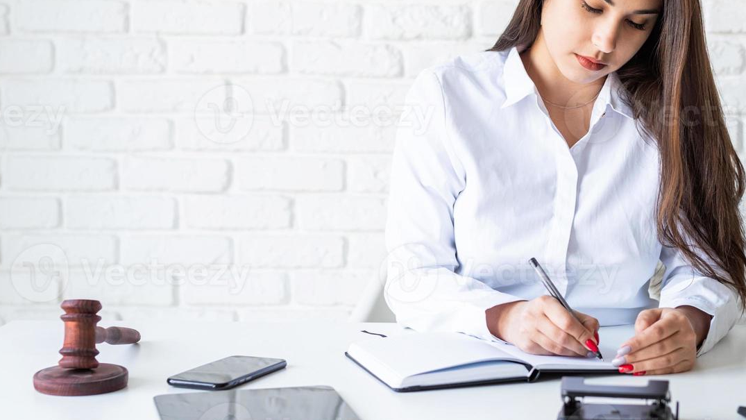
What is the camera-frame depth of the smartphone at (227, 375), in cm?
121.2
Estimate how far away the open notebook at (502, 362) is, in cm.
124.6
